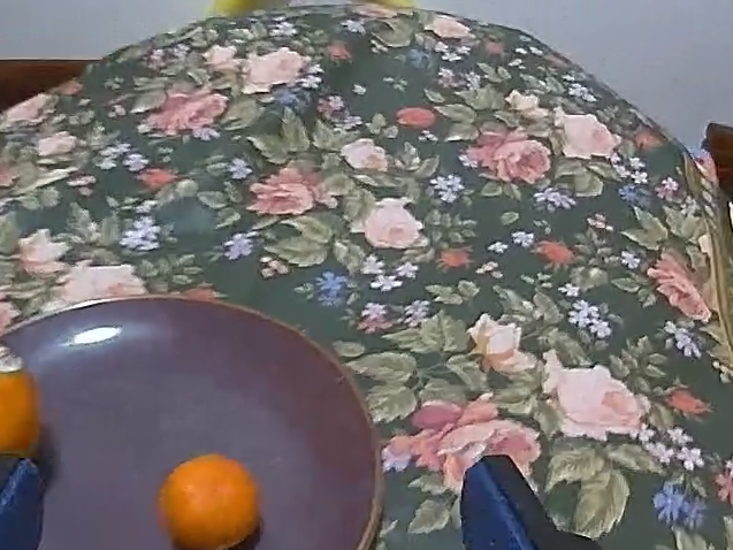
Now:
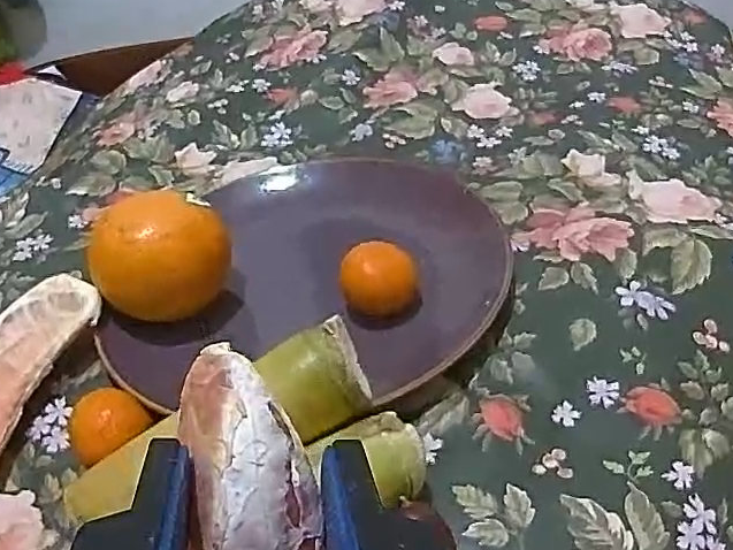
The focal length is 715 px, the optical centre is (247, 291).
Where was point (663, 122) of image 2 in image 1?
[596, 280]
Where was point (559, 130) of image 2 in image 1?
[472, 283]
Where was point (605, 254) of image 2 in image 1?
hidden
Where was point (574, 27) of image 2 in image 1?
[511, 135]
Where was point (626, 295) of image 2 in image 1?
hidden
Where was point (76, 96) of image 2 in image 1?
out of view
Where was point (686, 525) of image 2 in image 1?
out of view
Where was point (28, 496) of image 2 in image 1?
out of view
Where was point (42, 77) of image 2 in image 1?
out of view
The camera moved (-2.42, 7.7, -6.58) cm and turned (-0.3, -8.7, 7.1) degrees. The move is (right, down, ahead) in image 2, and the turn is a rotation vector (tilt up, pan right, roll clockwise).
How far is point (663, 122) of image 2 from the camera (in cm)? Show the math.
In image 1: (596, 280)
Lens distortion: too large to triangulate
Depth by eye ≈ 41.1 cm
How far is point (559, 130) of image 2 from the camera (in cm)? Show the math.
In image 1: (472, 283)
Lens distortion: too large to triangulate
Depth by eye ≈ 41.5 cm
